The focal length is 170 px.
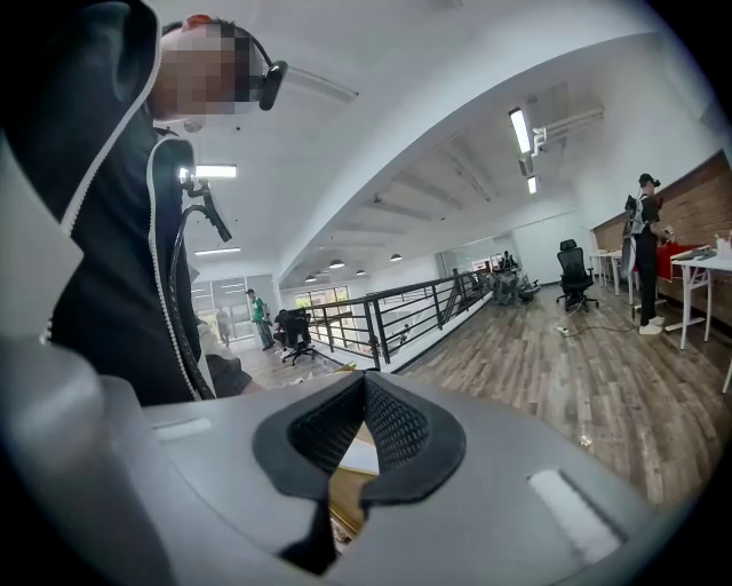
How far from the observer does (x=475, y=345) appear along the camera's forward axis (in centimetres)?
213.9

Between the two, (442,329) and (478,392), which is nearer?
(478,392)

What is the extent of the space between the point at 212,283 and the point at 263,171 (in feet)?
12.79

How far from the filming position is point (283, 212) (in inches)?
159.76

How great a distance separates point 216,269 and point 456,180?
24.369 feet

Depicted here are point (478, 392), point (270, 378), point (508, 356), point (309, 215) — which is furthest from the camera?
point (309, 215)

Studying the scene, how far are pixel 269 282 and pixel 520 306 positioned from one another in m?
7.05

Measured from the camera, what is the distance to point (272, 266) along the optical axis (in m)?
5.31

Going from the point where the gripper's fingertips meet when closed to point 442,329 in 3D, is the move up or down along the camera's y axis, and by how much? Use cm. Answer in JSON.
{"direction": "down", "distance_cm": 75.0}

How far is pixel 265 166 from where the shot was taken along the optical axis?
96.80 inches

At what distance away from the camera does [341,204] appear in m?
2.02

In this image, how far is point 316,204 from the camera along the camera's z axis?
2.67 meters

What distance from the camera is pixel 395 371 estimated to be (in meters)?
1.95

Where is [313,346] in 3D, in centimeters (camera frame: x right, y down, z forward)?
(-113.1, 131.5, 349.7)

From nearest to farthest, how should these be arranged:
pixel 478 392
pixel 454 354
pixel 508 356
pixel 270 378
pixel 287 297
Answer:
pixel 478 392
pixel 508 356
pixel 454 354
pixel 270 378
pixel 287 297

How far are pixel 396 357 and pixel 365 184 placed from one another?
217.9 centimetres

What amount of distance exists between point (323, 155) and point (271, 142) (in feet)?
2.79

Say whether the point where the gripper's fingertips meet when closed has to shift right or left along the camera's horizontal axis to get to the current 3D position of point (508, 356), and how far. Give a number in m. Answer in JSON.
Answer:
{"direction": "right", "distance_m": 1.617}

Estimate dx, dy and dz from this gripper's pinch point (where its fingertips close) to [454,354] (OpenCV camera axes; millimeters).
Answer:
(1182, 871, 1957)

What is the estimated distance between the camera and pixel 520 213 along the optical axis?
4096 mm

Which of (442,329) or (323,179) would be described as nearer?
(323,179)

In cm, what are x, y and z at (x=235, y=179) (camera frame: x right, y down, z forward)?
(-248.0, -199.8, 247.0)

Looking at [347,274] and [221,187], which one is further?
[347,274]

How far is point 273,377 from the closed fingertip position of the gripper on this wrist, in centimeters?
312.7

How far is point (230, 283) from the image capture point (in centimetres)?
458.8

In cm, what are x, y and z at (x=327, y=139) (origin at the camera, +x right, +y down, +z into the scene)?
(-59.2, -222.3, 212.6)

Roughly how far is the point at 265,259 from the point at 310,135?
4219 mm
